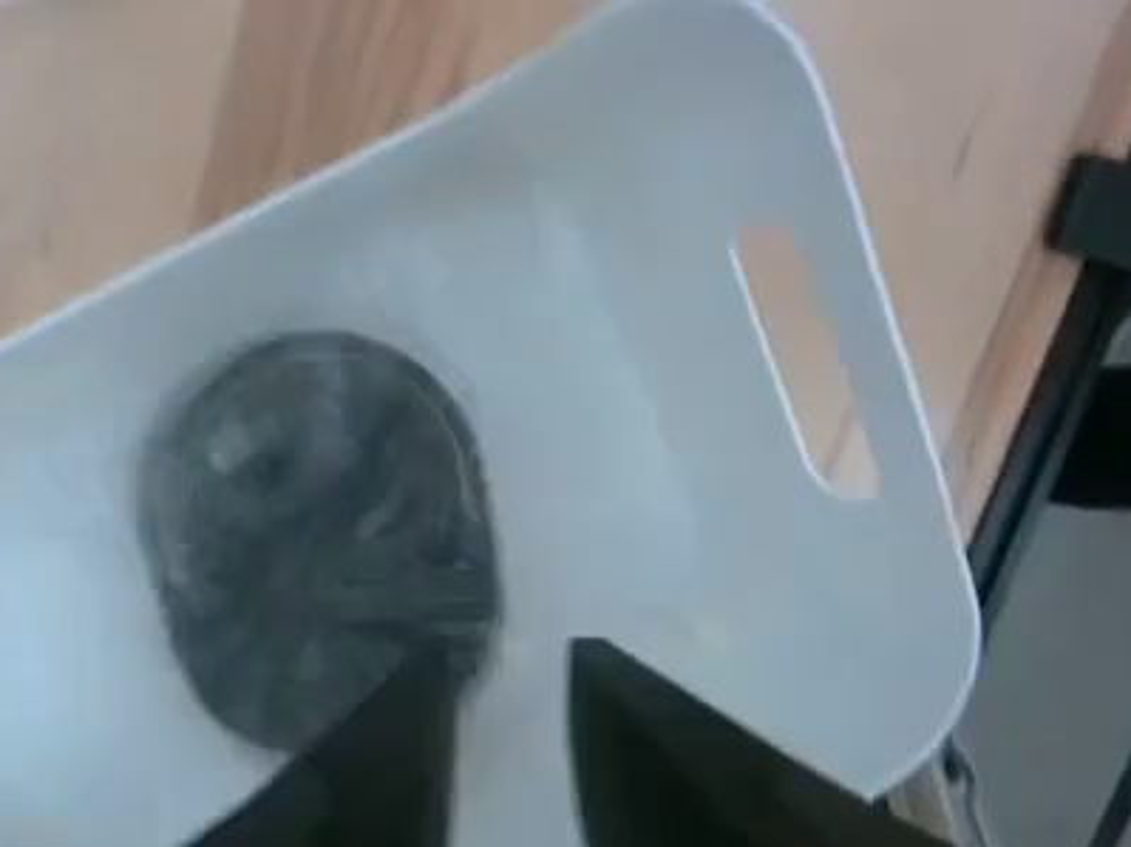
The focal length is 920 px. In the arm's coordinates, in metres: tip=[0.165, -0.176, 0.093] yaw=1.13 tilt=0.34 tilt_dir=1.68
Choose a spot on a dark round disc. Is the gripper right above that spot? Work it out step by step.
Dark round disc: at (318, 539)
Going straight down, the gripper lands at: (346, 523)
Gap right in the picture ~ -0.007 m
Gap up in the picture ~ -0.003 m
Picture right, in the arm's axes = (cos(yaw), sin(yaw)) = (cos(1.13), sin(1.13)) = (0.427, 0.904)
Picture up, in the arm's axes = (-sin(yaw), cos(yaw)) = (-0.904, 0.427)
Move = gap right * picture right + gap up * picture up = -0.007 * (0.427, 0.904) + (-0.003) * (-0.904, 0.427) = (0.000, -0.008) m
Goal = tip + move = (0.165, -0.176) + (0.000, -0.008) = (0.165, -0.184) m
Distance to move = sqrt(0.000**2 + (-0.008)**2) = 0.008 m
Lined up (within 0.02 m)? 0.008 < 0.02, so yes
